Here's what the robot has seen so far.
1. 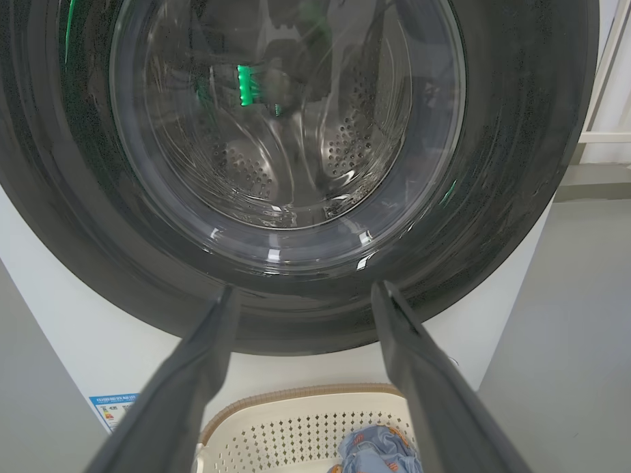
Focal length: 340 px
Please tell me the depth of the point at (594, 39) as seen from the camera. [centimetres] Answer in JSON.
{"estimate_cm": 22.8}
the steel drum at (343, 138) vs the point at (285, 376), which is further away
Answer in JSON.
{"estimate": "point at (285, 376)"}
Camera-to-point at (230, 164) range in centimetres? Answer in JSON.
{"estimate_cm": 34.3}
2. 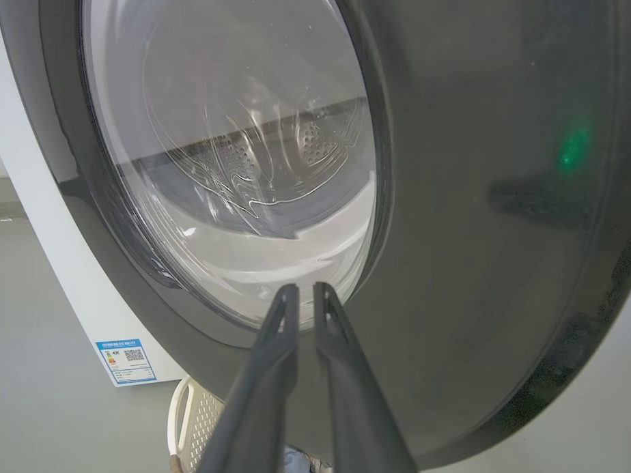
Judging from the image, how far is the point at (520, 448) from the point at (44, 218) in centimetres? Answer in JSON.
{"estimate_cm": 72.8}
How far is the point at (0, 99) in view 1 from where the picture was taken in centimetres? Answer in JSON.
{"estimate_cm": 22.9}
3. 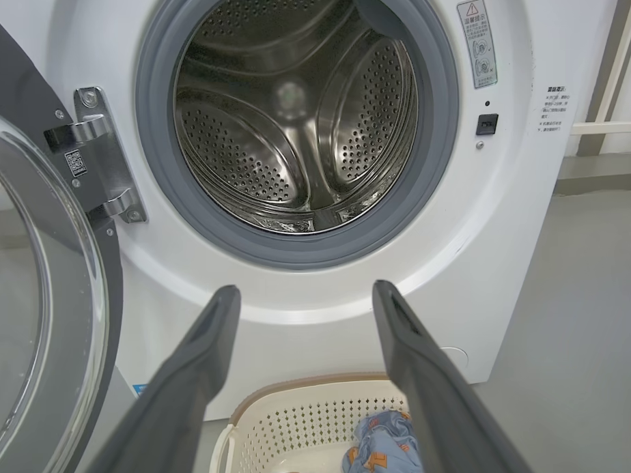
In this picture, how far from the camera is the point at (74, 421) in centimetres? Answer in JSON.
{"estimate_cm": 19.2}
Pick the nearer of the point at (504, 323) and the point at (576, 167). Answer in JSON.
{"estimate": "point at (504, 323)"}
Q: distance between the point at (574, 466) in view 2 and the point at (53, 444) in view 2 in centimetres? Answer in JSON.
{"estimate_cm": 78.3}
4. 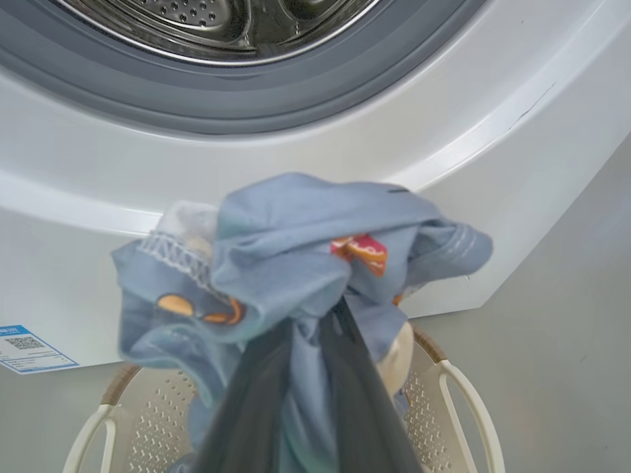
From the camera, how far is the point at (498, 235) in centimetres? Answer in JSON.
{"estimate_cm": 32.1}
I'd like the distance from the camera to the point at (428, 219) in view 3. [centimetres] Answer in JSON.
{"estimate_cm": 40.2}
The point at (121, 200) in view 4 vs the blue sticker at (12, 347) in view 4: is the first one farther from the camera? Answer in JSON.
{"estimate": false}
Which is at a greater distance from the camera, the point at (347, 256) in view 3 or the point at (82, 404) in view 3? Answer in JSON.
{"estimate": "point at (347, 256) in view 3"}
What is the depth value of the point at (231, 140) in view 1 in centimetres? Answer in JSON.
{"estimate_cm": 33.2}
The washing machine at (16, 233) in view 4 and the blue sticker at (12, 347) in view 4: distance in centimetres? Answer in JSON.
{"estimate_cm": 18.0}
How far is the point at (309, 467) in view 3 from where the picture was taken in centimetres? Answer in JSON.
{"estimate_cm": 48.4}
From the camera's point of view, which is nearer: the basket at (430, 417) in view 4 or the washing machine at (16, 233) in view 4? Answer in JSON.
{"estimate": "washing machine"}
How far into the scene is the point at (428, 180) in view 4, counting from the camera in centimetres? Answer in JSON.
{"estimate_cm": 24.8}
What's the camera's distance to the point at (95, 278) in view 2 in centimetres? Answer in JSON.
{"estimate_cm": 44.2}
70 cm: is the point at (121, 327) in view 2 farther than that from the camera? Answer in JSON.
{"estimate": false}
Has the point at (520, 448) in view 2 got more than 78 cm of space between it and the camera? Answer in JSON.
{"estimate": false}
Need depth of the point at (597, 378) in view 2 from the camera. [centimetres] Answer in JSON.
{"estimate_cm": 60.3}
